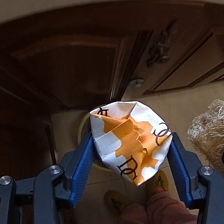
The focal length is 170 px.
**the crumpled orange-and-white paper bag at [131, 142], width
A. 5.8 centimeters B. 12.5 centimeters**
A

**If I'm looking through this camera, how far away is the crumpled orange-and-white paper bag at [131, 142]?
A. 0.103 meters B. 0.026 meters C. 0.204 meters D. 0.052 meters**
A

